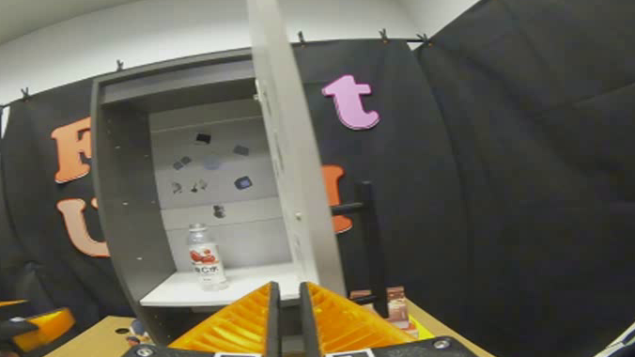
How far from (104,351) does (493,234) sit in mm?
1598

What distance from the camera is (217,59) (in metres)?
0.516

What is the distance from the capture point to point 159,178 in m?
0.803

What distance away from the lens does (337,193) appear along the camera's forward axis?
1.052 meters

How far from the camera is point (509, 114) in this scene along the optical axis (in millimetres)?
847

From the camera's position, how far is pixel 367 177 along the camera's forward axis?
1.067 m

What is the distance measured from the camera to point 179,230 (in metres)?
0.808

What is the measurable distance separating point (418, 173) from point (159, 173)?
0.941 m

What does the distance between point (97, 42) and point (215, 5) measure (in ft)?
2.378

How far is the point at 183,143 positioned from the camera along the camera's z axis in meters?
0.822

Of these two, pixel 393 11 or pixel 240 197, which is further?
pixel 393 11

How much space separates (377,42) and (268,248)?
1.072m

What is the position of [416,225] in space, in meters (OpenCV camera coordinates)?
(0.396, 0.203, 1.060)

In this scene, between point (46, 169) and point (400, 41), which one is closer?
point (46, 169)

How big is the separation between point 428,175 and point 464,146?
0.215m

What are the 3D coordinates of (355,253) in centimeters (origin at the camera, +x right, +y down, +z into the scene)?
(15.0, 31.9, 104.5)

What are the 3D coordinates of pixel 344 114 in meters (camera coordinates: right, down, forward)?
(0.108, -0.282, 1.080)

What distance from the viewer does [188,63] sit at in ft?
1.645

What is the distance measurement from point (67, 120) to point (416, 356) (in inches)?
55.35

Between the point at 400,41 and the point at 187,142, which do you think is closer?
the point at 187,142

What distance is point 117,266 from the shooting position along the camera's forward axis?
0.485 metres
